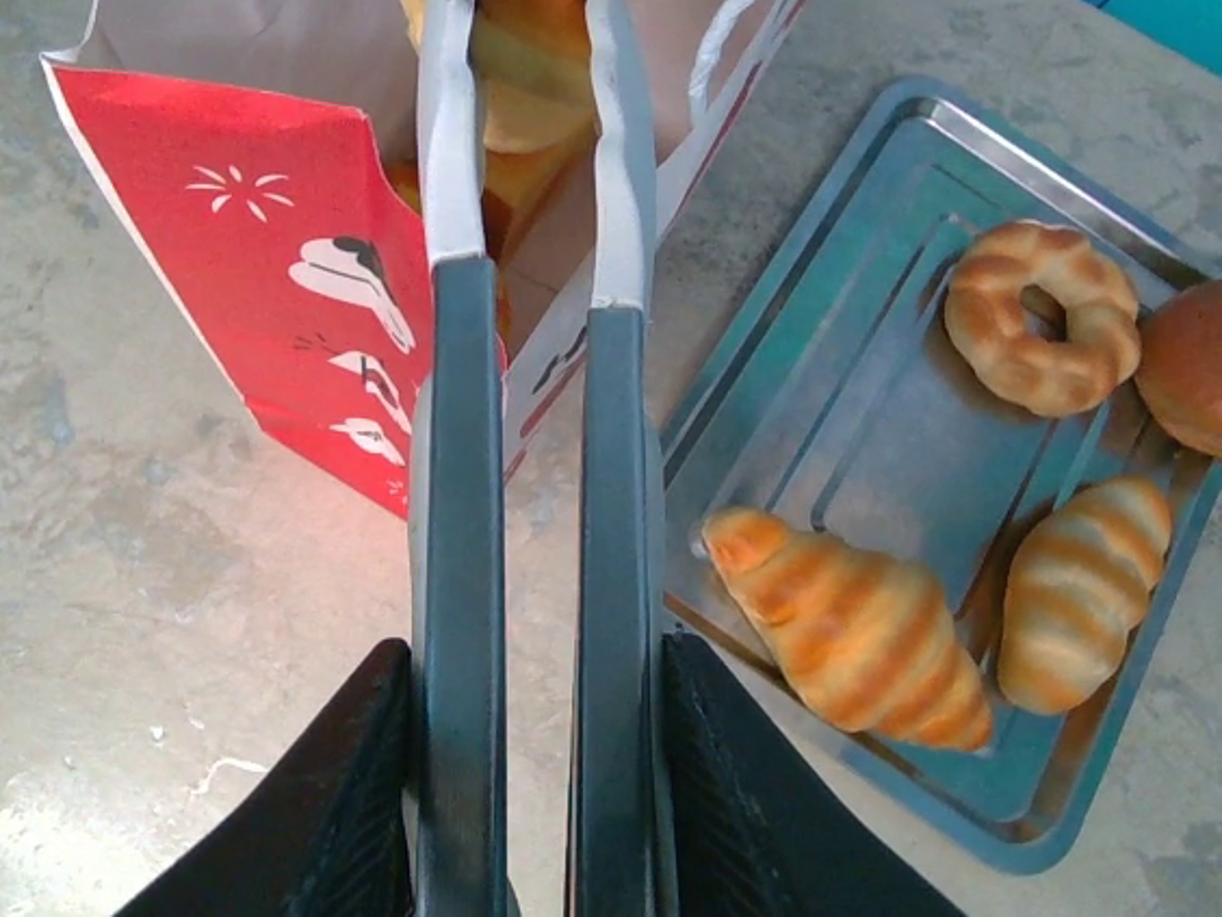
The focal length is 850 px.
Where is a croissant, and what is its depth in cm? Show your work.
Position in the image: (854, 625)
Edge pixels: (819, 719), (873, 554)
Size in pixels = sqrt((873 - 819)^2 + (719 - 554)^2) = 174 px
Physical size: about 7.6 cm
Depth = focal length * physical size / size in pixels = 850 * 7.6 / 174 = 37.1 cm
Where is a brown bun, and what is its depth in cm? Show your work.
Position in the image: (1190, 365)
Edge pixels: (1178, 295), (1178, 441)
Size in pixels = 441 - 295 = 146 px
Physical size: about 7.7 cm
Depth = focal length * physical size / size in pixels = 850 * 7.7 / 146 = 44.8 cm
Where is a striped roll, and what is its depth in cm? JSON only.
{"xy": [1075, 595], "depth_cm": 38.6}
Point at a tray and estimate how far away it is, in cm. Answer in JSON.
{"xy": [811, 399], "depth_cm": 43.1}
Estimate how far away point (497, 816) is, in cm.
8.1
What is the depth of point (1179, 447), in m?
0.449
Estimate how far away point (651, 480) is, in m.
0.099
